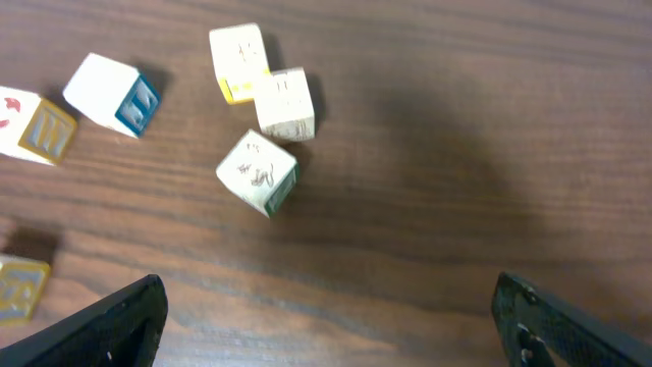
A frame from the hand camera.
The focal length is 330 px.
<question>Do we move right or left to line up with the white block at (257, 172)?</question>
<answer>Left.</answer>
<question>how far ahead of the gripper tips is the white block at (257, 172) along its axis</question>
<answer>81 mm.</answer>
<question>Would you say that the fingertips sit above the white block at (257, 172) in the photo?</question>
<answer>No.</answer>
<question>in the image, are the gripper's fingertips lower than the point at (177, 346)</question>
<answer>No.</answer>
